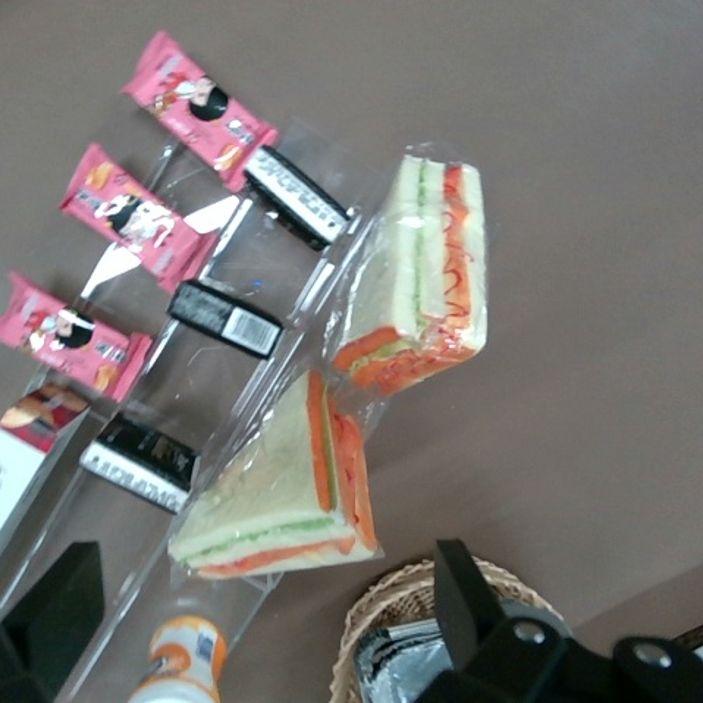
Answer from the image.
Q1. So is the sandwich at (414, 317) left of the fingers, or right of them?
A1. right

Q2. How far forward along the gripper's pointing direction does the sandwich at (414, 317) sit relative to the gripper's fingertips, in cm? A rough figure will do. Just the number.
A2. 12

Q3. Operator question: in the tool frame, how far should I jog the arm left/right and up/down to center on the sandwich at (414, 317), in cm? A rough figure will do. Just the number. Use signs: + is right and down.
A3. (6, -5)

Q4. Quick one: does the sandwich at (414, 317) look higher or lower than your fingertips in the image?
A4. higher

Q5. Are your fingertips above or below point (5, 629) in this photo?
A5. above

